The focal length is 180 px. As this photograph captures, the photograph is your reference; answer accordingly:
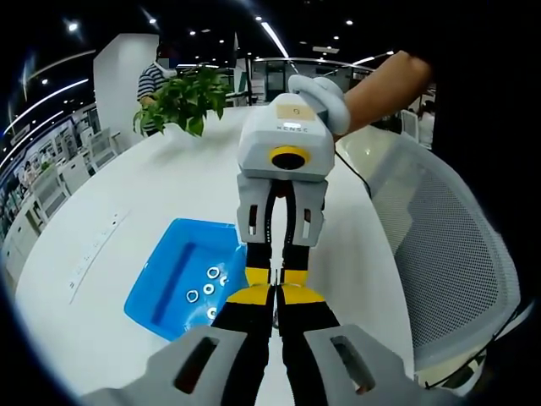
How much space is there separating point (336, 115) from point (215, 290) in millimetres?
239

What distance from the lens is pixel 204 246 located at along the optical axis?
0.267 meters

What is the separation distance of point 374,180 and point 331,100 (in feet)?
1.182

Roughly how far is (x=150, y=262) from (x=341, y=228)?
12.03 inches

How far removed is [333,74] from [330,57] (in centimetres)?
58.9

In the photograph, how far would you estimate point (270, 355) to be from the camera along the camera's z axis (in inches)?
5.70

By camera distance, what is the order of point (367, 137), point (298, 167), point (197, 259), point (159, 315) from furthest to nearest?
point (367, 137), point (197, 259), point (159, 315), point (298, 167)

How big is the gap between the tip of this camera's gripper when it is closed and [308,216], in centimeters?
7.1

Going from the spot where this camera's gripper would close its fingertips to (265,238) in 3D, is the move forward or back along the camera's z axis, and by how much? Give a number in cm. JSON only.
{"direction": "forward", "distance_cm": 4.0}

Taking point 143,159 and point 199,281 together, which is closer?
point 199,281

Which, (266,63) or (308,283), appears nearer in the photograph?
(308,283)

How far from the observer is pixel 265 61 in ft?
14.767

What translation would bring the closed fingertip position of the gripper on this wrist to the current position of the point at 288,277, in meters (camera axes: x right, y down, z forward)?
(0.009, 0.006, 0.031)

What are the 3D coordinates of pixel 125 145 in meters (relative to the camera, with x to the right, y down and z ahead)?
(-2.398, -0.936, 2.020)

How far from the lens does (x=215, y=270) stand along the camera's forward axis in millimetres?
235

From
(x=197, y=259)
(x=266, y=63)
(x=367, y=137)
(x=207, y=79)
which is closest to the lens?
(x=197, y=259)

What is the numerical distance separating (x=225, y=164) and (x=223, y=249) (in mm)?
321

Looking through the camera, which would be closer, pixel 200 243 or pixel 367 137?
pixel 200 243

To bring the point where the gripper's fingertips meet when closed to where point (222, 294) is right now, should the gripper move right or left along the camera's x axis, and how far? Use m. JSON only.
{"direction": "left", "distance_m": 0.057}

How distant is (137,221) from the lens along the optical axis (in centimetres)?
31.5

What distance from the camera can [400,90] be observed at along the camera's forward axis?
0.183 meters

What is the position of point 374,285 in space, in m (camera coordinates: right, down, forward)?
(0.145, 0.117, 0.207)

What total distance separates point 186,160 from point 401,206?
0.646 m

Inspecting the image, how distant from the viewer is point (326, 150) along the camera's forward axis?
0.363ft

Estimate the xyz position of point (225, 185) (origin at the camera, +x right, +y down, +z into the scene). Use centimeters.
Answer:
(-11.7, -4.4, 41.6)

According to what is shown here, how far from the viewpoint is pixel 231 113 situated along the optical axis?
1.310m

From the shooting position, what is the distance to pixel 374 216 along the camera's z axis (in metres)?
0.325
